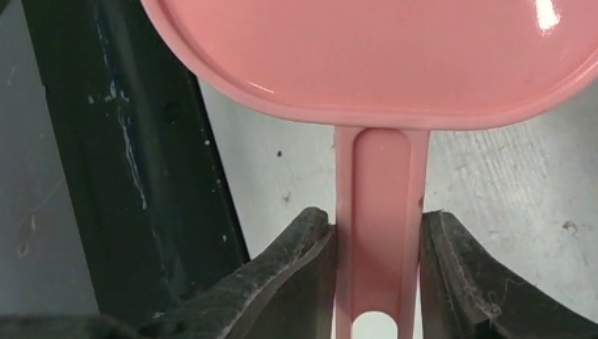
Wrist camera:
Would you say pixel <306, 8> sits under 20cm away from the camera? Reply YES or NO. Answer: YES
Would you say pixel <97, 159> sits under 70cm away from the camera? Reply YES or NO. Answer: YES
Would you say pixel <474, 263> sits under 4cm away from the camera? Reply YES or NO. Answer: NO
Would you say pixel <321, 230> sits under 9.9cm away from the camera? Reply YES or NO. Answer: NO
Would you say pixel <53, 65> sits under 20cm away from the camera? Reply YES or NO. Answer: NO
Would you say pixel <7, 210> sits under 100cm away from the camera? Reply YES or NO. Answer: YES
